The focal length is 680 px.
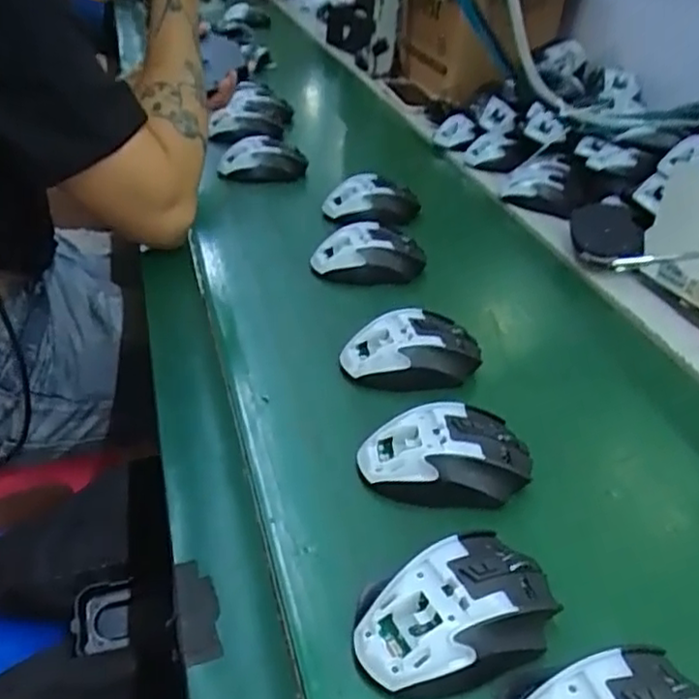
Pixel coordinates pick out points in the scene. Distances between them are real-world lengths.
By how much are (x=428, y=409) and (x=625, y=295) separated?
33.5 centimetres

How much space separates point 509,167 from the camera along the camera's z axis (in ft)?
3.229

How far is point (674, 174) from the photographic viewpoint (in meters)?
0.689

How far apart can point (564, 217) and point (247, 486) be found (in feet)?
1.915

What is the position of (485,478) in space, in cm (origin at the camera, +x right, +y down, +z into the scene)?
(8.8, 8.4, 44.4)

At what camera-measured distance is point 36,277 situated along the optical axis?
810mm

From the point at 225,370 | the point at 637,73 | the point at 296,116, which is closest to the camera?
the point at 225,370

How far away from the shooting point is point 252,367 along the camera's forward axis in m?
0.556

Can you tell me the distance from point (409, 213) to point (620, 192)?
260 millimetres

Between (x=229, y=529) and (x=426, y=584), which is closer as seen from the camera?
(x=426, y=584)

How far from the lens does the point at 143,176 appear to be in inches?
24.16

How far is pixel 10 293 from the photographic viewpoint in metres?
0.778

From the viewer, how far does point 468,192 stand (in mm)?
1038

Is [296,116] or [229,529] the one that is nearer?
[229,529]

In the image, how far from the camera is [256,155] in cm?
90.6

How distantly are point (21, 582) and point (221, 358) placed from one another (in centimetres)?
24.9

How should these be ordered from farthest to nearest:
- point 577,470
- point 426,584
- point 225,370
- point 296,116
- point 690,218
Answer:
point 296,116 → point 577,470 → point 690,218 → point 225,370 → point 426,584

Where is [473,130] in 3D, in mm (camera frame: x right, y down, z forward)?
(189, -334, 1040)

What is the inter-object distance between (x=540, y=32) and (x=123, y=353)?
0.815m

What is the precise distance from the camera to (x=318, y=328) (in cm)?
60.9

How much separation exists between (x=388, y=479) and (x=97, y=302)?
520mm

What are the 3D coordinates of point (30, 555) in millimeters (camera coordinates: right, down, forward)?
(-271, 175, 580)
